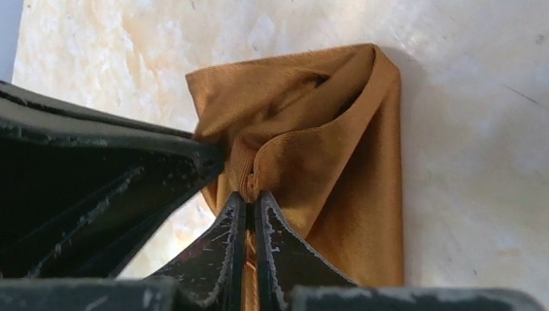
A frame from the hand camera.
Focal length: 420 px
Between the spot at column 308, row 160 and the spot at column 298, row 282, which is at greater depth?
The spot at column 308, row 160

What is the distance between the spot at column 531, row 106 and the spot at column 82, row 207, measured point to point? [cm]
13.2 cm

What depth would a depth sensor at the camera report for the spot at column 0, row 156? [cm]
9.6 cm

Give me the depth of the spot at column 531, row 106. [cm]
12.0 cm

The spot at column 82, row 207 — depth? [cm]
12.1 cm

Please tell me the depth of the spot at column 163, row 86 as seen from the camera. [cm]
24.2 cm

